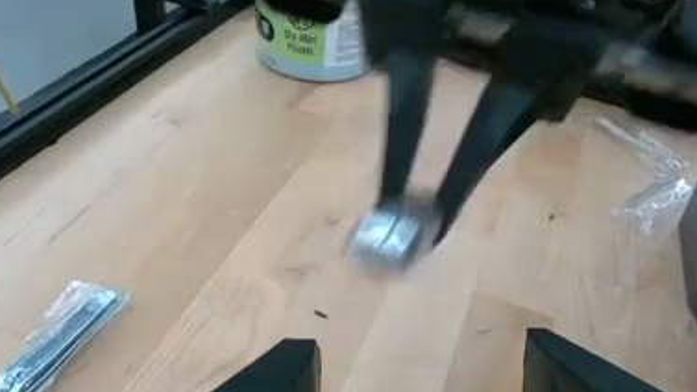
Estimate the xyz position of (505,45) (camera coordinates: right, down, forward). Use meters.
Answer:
(0.050, -0.047, 0.192)

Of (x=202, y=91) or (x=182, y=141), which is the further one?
(x=202, y=91)

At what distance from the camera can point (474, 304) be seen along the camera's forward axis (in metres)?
0.34

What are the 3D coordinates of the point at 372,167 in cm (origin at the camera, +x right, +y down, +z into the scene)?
(1.7, -2.0, 42.9)

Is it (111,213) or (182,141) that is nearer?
(111,213)

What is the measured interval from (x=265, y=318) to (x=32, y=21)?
2489mm

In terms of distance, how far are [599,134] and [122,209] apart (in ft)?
1.23

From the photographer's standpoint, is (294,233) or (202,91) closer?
(294,233)

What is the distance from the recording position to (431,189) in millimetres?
411

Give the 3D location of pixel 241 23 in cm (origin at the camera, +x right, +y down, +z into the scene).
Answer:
(-10.2, -16.3, 58.6)

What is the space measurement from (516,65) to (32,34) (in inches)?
98.97

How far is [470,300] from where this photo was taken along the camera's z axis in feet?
1.12

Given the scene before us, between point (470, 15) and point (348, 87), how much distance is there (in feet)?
1.01

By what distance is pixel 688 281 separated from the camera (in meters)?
0.36

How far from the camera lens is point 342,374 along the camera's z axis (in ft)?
0.96

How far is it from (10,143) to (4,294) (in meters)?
0.12

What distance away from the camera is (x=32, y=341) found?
29.0 cm

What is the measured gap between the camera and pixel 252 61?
0.53 metres

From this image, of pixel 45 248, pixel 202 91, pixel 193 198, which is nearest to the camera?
pixel 45 248

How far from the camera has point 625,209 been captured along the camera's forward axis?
421mm

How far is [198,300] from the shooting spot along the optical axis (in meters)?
0.32

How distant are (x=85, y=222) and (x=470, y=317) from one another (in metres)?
0.23

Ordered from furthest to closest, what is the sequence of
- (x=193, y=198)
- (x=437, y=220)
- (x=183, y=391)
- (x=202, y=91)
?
(x=202, y=91), (x=193, y=198), (x=183, y=391), (x=437, y=220)
